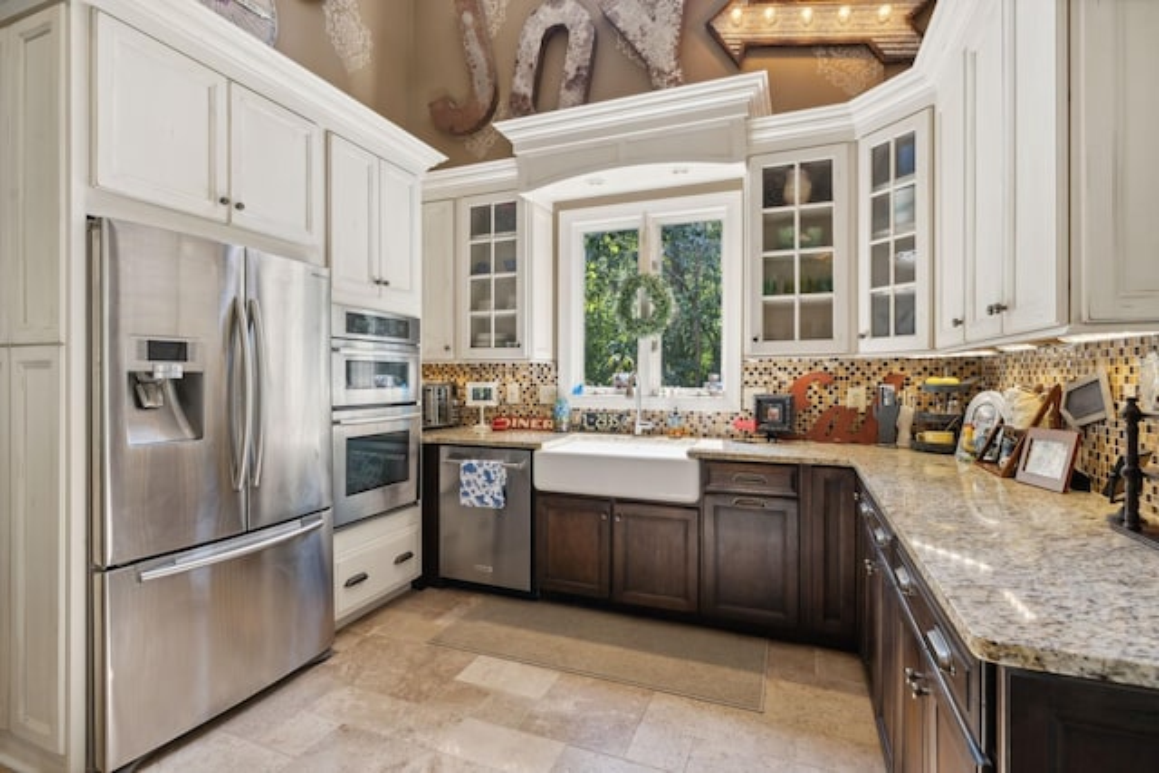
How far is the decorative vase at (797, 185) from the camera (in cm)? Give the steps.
Endpoints: (797, 166), (797, 204)
Physical size ~ 19.4 cm
Size in the image = 204 - 166 = 38 px
Focal length ~ 580 px
Distance = focal length * physical size / size in the image = 580 * 19.4 / 38 = 296.1 cm
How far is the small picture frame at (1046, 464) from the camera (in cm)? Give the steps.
Endpoints: (1058, 428), (1045, 490)
Physical size ~ 20.1 cm
Size in the image = sqrt((1058 - 1045)**2 + (490 - 428)**2) = 63 px
Distance = focal length * physical size / size in the image = 580 * 20.1 / 63 = 185.0 cm
